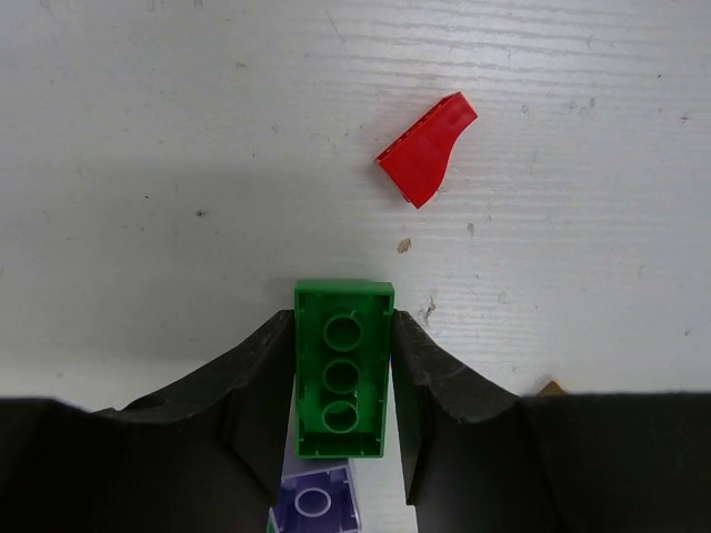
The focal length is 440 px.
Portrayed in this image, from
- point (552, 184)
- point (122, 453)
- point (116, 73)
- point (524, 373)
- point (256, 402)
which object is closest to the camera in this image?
point (122, 453)

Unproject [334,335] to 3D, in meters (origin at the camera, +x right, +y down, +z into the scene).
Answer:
(-0.008, 0.020, 0.141)

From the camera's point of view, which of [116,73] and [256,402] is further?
[116,73]

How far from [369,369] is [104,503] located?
0.352ft

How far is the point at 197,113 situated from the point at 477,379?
0.114 m

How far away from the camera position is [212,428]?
65 mm

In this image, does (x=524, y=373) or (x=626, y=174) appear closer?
(x=626, y=174)

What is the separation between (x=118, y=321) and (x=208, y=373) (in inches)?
3.28

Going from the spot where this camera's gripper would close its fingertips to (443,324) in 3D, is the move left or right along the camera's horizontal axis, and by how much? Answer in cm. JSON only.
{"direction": "right", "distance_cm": 3.8}

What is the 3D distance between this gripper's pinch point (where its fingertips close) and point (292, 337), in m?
0.019

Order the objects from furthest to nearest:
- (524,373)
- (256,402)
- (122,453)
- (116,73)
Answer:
(524,373) → (116,73) → (256,402) → (122,453)

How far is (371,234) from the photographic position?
0.152m

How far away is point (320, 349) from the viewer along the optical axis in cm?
14.4

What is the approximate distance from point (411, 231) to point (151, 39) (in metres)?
0.101

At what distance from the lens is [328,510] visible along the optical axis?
0.525 ft

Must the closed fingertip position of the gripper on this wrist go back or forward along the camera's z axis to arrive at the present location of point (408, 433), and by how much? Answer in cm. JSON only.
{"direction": "back", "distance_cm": 5.4}

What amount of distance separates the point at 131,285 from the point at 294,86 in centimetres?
8.8

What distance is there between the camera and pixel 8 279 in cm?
14.6

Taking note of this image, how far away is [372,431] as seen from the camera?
0.507 ft

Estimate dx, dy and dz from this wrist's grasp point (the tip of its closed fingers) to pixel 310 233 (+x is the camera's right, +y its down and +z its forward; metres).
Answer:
(-0.011, -0.030, 0.000)

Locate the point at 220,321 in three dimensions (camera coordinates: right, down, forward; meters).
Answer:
(-0.050, 0.018, 0.157)

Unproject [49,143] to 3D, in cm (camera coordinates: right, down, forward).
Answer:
(-9.7, -4.1, 13.5)

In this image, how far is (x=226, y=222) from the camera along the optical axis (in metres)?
0.147

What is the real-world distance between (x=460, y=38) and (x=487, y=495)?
13.3 cm

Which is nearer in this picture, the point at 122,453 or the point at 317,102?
the point at 122,453

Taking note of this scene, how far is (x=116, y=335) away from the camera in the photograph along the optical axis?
0.509ft

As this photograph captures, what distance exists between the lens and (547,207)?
6.04 inches
